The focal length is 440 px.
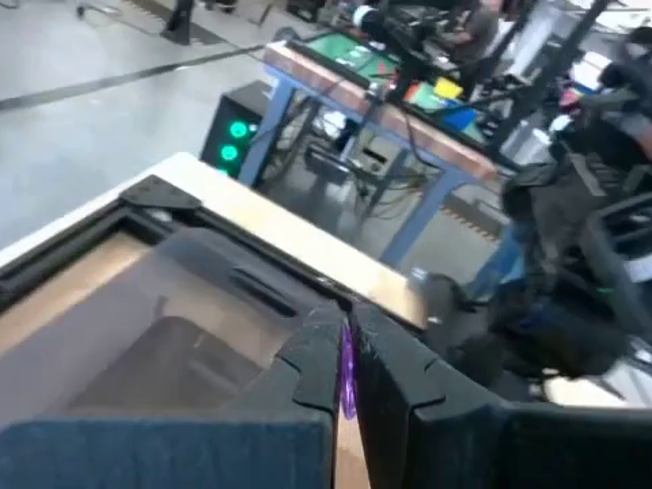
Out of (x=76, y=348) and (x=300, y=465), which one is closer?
(x=300, y=465)

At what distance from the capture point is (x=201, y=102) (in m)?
2.910

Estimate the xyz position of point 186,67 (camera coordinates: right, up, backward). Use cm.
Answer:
(-106.6, 135.3, -331.3)

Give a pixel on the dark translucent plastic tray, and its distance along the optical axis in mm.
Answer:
(169,338), 325 mm

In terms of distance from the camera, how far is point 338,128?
2.662 m

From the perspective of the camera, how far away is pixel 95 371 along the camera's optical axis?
27.9 cm

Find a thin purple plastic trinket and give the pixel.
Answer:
[345,372]

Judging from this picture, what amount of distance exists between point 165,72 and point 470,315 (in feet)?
10.205

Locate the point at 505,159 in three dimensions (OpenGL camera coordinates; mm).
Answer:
(553, 261, -1381)

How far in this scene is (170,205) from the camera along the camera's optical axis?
1.367 feet

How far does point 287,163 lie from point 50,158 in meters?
1.167

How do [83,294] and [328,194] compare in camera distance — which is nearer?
[83,294]

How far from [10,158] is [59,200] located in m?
0.296

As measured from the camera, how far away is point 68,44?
269.1 centimetres

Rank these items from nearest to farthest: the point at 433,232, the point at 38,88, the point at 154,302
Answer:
the point at 154,302, the point at 38,88, the point at 433,232

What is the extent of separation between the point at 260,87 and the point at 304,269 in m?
1.829

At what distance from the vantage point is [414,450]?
0.059 metres

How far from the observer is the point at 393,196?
2.761 m

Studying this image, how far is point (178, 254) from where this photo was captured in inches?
15.65
